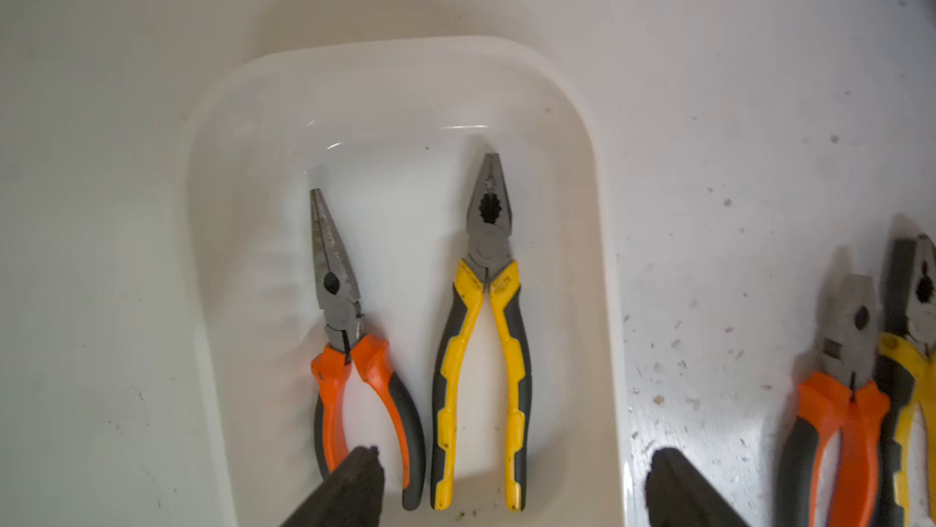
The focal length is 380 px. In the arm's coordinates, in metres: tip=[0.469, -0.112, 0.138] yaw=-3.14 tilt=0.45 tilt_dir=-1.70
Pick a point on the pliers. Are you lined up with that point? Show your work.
Pliers: at (355, 347)
Going straight down, the gripper lands at: (502, 348)
Offset right in the picture ≈ -0.075 m
Offset up in the picture ≈ 0.001 m
Picture right, in the arm's axes = (cos(yaw), sin(yaw)) = (cos(-3.14), sin(-3.14)) = (-1.000, -0.002)
Picture up, in the arm's axes = (-sin(yaw), cos(yaw)) = (0.002, -1.000)
Move = offset right · picture right + offset up · picture up = -0.075 · (-1.000, -0.002) + 0.001 · (0.002, -1.000) = (0.075, -0.001) m
Goal = tip + move = (0.469, -0.112) + (0.075, -0.001) = (0.544, -0.113) m
Distance to move = √(0.075² + (-0.001)²) = 0.075 m
Lined up (within 0.02 m)? 0.075 ≥ 0.02, so no
